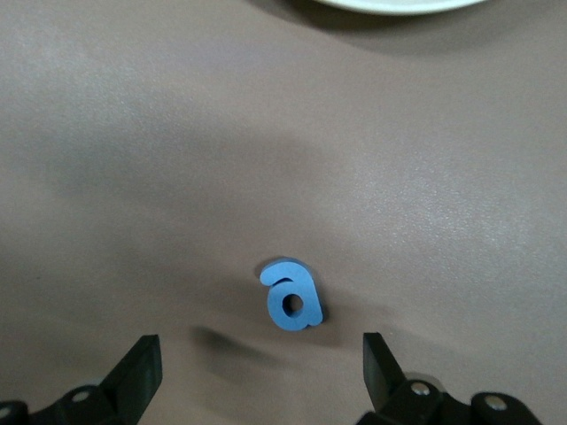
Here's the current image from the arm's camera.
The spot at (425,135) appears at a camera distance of 0.158 meters.
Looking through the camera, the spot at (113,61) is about 0.159 meters away.
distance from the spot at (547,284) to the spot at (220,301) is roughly 0.157 meters
